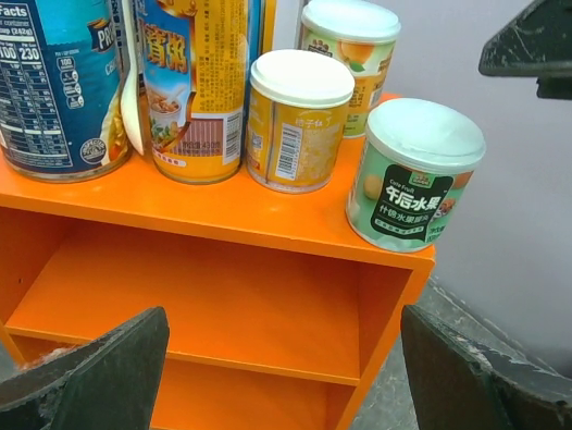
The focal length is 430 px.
Compared to the green-labelled can at (424, 151), is the yellow can at (300, 87) more to the left or to the right in this photo?
A: right
B: left
=> B
Hey, can you tell me if the green-labelled can at (424, 151) is narrower than 13 centimetres?
A: Yes
B: No
=> A
Is the yellow can at (300, 87) under 10 centimetres across?
A: No
B: Yes
=> B
